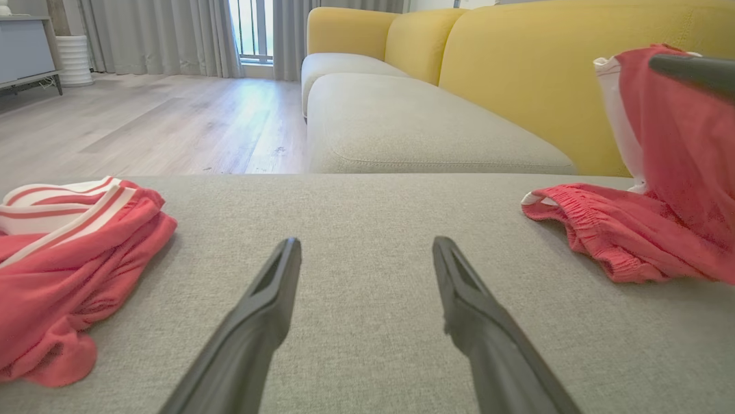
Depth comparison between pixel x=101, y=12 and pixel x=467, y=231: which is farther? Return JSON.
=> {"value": "pixel x=101, y=12"}
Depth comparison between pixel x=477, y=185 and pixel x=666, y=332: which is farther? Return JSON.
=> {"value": "pixel x=477, y=185"}
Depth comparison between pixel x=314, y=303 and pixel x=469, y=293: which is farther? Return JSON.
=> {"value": "pixel x=314, y=303"}
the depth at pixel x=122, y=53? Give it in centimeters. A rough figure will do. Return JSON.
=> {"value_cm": 313}
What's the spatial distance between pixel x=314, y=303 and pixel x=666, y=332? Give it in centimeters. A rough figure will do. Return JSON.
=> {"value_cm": 24}
